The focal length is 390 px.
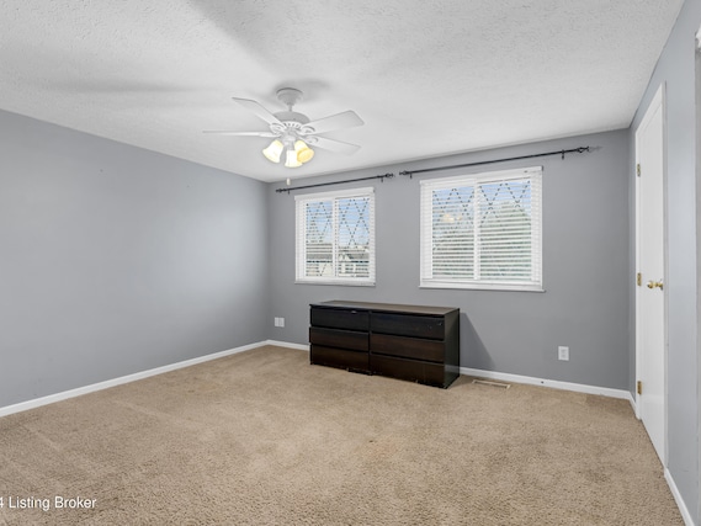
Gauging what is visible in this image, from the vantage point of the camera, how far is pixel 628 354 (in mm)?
3378

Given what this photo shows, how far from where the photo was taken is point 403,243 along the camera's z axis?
4.55 m

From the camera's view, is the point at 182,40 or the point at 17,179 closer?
the point at 182,40

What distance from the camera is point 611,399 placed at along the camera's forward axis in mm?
3380

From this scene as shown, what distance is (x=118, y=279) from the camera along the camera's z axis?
3.91 metres

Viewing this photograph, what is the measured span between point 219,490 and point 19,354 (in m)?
2.38

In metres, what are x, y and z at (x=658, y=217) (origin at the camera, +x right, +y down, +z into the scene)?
(1.88, -0.28, 2.35)

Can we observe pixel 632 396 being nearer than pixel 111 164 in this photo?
Yes

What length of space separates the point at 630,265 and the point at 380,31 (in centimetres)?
285

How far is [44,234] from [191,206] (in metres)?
1.53

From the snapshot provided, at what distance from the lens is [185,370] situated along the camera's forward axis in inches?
172

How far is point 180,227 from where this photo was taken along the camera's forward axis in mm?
4509

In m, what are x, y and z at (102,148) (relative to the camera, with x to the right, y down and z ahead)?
(-2.40, -1.11, 3.78)

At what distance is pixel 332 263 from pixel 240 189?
160cm

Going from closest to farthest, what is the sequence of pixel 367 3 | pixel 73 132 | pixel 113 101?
pixel 367 3, pixel 113 101, pixel 73 132

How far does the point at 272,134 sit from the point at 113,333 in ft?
8.63

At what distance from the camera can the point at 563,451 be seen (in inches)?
96.9

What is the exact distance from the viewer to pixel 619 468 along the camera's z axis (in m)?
2.25

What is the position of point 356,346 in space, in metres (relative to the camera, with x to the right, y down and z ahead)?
(0.07, 0.92, 4.27)

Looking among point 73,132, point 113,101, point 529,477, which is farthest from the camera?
point 73,132

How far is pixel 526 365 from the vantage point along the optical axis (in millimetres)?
3859

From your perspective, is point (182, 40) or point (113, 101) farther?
point (113, 101)

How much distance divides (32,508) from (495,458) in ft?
8.24
